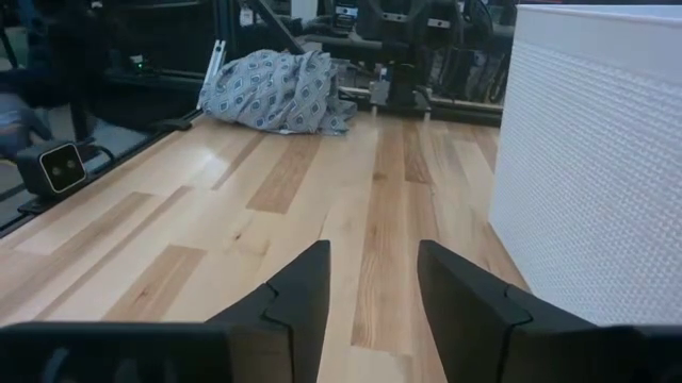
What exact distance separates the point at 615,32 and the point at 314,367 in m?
0.228

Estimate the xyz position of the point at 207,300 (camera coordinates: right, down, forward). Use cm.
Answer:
(-10.4, 8.2, 26.7)

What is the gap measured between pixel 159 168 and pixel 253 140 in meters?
0.146

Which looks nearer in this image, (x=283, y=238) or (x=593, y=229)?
(x=593, y=229)

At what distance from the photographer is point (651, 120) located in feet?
0.559

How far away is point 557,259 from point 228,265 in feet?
0.873

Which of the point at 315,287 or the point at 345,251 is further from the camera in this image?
the point at 345,251

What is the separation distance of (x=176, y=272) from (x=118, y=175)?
20.5 cm

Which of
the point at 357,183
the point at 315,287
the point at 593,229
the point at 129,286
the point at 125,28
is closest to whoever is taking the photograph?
the point at 315,287

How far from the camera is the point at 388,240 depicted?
35.1 cm

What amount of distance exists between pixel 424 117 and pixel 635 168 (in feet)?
1.782

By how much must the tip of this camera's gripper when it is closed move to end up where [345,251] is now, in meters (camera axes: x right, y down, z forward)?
(-0.007, 0.036, 0.222)

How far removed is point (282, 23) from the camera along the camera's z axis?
670 millimetres

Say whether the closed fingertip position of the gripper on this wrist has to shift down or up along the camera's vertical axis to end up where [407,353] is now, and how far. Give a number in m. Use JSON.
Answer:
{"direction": "down", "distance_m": 0.095}

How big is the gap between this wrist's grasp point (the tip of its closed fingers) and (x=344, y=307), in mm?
179

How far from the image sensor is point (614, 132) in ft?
0.640

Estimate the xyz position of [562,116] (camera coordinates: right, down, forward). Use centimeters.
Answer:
(15.6, -5.5, 24.3)

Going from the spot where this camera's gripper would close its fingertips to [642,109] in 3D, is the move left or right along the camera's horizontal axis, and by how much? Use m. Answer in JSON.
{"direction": "right", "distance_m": 0.142}

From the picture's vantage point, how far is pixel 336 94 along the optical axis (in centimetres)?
63.4

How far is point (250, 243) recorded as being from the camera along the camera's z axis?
0.328 metres

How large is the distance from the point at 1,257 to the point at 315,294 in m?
0.349

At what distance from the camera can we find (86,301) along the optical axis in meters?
0.255

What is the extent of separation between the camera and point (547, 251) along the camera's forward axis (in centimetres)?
27.6

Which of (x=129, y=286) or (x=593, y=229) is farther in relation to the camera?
(x=129, y=286)

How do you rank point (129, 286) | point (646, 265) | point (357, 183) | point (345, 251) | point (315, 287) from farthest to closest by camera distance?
point (357, 183) → point (345, 251) → point (129, 286) → point (646, 265) → point (315, 287)

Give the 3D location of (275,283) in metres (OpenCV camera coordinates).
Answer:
(-0.014, 0.019, 0.074)

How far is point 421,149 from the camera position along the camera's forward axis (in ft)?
1.865
